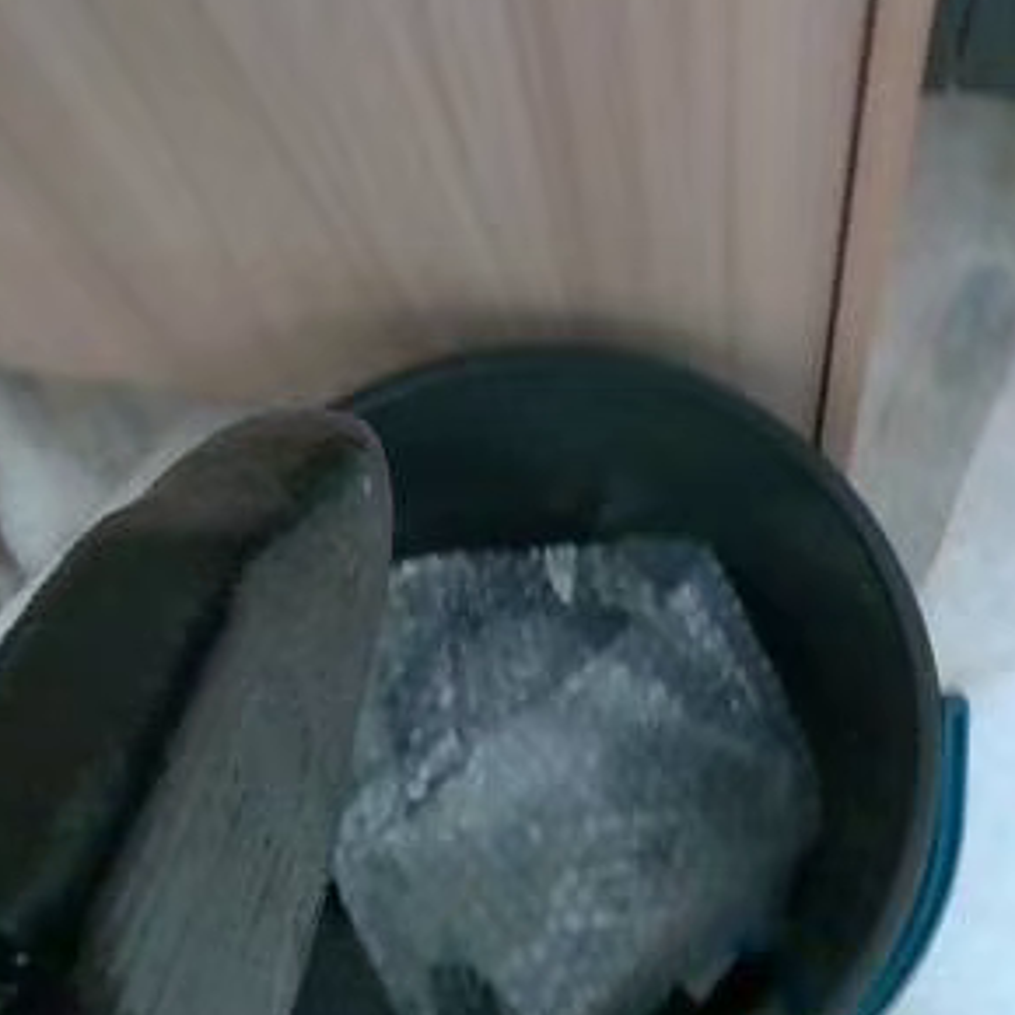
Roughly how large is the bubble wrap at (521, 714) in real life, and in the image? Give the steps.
Actual span ~ 21.4 cm
Edge pixels: (444, 559), (664, 1000)
Span in the image = sqrt((664 - 444)**2 + (1000 - 559)**2) = 493 px
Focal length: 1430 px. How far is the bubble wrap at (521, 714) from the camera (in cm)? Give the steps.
Depth = focal length * actual span / span in the image = 1430 * 21.4 / 493 = 62.1 cm
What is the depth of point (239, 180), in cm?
52.9
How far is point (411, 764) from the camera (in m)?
0.63
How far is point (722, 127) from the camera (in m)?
0.45
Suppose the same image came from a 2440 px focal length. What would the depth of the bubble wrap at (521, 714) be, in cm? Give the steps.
Depth = focal length * actual span / span in the image = 2440 * 21.4 / 493 = 105.9 cm
